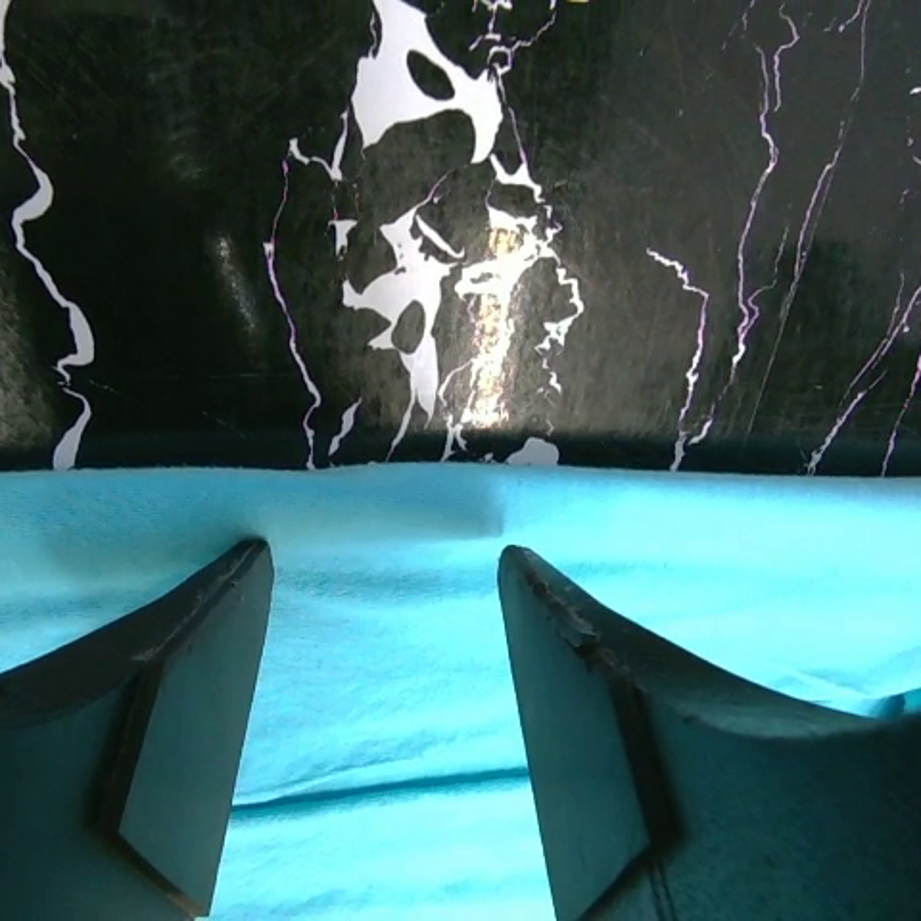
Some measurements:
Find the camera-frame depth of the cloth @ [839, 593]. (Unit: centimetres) 21.3
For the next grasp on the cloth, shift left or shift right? right
